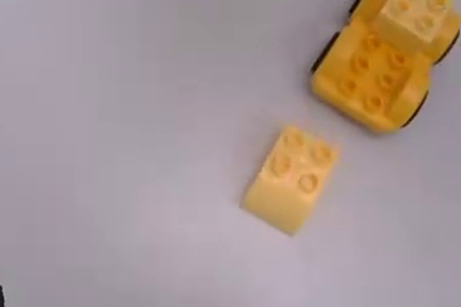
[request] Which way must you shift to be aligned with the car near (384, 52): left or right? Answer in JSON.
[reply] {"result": "right"}
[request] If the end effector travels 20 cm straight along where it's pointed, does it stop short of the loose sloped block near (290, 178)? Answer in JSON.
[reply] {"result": false}
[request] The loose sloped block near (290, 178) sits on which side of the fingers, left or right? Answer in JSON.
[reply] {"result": "right"}
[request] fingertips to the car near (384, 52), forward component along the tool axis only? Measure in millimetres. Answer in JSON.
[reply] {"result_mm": 195}
